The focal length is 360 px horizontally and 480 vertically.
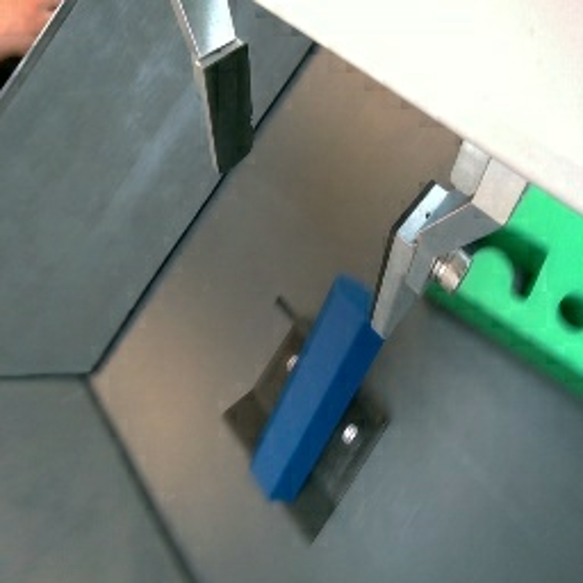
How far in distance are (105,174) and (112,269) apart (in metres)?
0.08

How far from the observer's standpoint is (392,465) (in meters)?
0.33

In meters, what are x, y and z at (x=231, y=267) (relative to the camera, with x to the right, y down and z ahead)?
(-0.063, -0.021, 0.420)

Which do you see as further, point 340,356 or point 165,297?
point 165,297

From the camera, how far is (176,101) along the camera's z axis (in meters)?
0.41

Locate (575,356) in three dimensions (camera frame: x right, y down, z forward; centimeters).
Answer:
(21.6, 3.6, 26.2)

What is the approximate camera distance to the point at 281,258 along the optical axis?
40.3 centimetres

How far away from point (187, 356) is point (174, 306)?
0.05 m

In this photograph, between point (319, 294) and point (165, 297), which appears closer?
point (319, 294)

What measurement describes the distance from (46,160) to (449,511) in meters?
0.49

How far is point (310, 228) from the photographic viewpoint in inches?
15.73

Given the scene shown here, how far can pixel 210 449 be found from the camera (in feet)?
1.26

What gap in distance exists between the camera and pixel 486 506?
11.84 inches

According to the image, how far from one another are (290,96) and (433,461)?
0.35 metres

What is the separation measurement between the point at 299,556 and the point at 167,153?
358 mm

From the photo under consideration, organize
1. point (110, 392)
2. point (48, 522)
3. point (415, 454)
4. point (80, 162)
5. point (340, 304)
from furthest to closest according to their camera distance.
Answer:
point (110, 392) > point (80, 162) > point (48, 522) > point (415, 454) > point (340, 304)

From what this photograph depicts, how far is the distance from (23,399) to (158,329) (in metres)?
0.17

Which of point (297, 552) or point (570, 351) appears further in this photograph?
point (297, 552)

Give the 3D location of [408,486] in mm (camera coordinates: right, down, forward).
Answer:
(113, 133, 321)

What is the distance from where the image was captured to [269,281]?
0.40m

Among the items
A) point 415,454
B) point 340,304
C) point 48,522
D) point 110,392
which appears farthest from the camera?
point 110,392

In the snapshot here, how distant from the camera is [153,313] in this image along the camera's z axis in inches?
17.28

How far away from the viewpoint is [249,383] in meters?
0.39
